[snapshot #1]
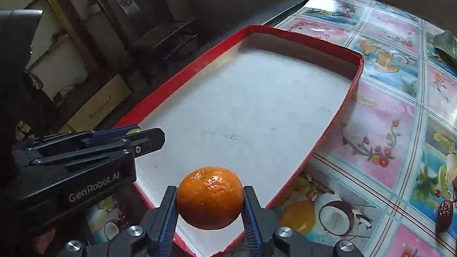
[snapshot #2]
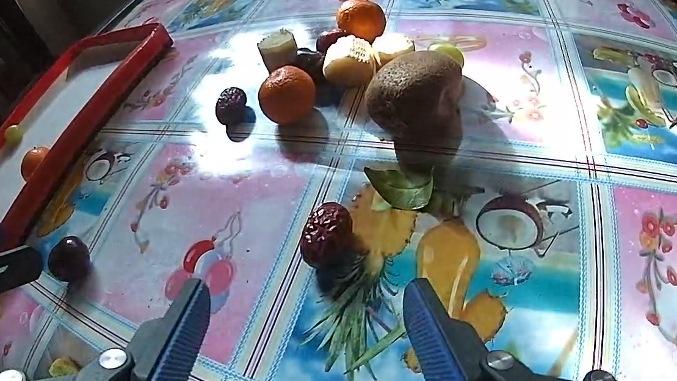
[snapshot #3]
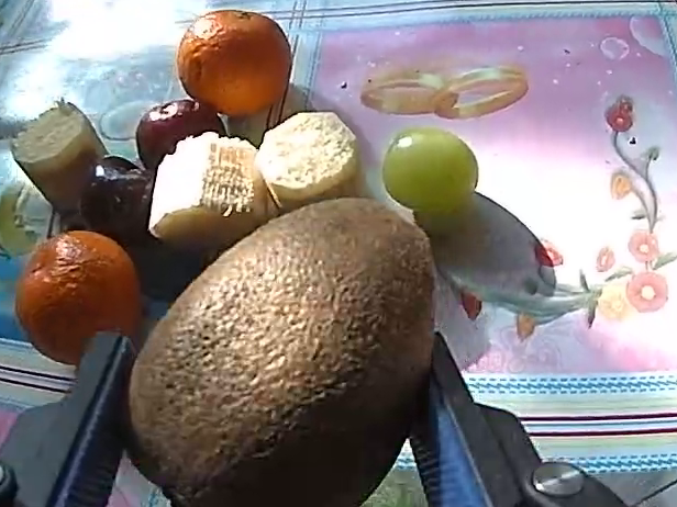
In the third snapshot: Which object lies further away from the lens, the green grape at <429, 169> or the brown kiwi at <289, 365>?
The green grape
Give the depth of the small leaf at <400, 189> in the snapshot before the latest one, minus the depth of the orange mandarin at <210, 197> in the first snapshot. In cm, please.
8.3 cm
